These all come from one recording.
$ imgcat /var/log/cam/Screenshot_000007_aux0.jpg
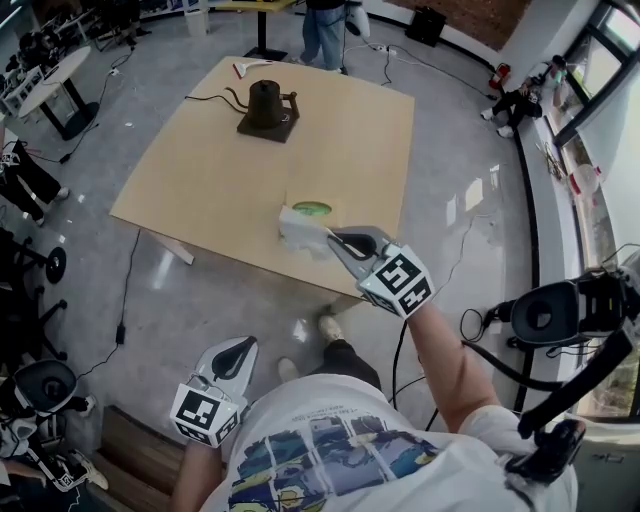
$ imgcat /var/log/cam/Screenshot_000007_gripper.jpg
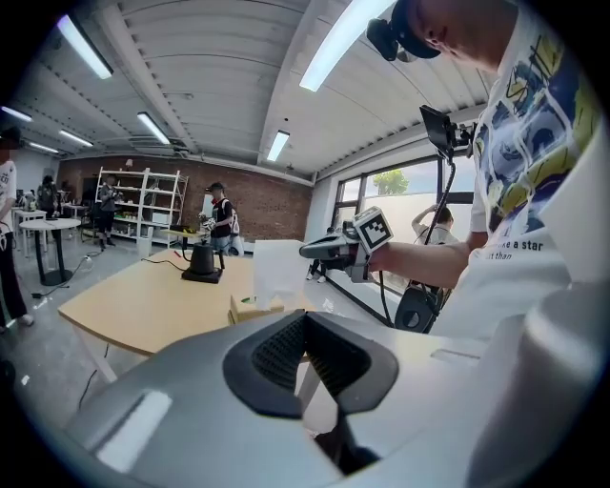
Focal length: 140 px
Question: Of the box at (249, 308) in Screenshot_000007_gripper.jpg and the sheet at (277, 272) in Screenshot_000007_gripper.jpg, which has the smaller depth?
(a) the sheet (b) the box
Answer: (a)

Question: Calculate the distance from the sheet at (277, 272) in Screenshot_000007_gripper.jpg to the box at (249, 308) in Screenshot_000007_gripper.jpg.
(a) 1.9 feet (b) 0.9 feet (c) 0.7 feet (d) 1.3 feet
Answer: (c)

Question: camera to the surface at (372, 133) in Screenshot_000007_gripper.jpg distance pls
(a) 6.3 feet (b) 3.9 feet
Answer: (a)

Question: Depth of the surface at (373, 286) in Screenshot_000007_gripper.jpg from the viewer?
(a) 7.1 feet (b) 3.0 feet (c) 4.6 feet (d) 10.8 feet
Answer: (a)

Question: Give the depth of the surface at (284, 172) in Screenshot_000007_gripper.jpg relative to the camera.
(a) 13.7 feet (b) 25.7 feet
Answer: (a)

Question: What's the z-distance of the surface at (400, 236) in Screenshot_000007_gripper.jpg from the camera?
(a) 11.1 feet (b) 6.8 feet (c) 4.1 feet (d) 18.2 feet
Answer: (b)

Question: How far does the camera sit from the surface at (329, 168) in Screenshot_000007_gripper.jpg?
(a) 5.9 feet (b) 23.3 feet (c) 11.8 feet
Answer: (c)

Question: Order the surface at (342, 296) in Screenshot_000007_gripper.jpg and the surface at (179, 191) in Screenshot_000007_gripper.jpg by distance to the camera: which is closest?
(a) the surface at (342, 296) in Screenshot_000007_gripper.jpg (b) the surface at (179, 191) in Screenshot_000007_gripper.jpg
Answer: (a)

